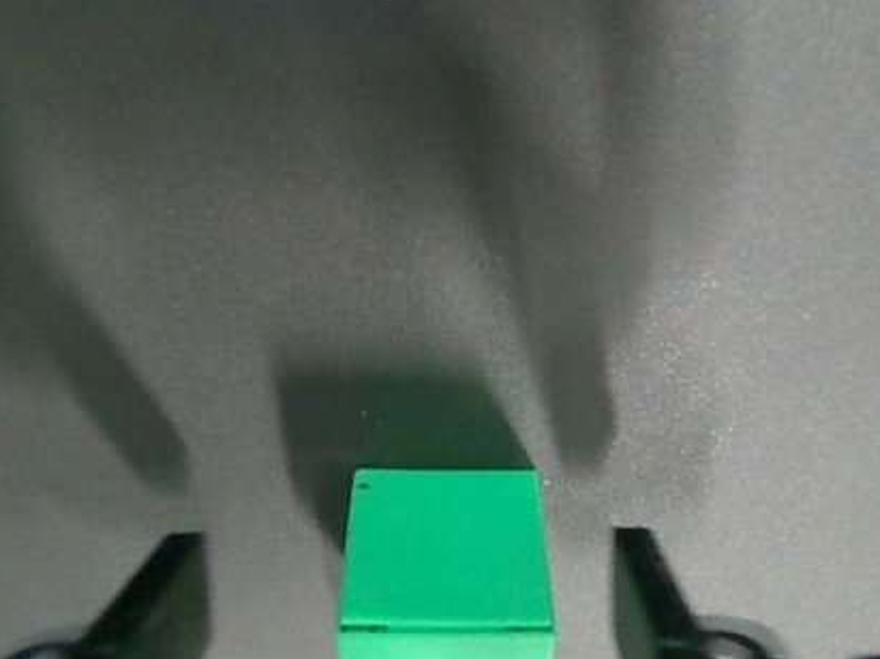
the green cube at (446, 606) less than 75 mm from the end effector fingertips Yes
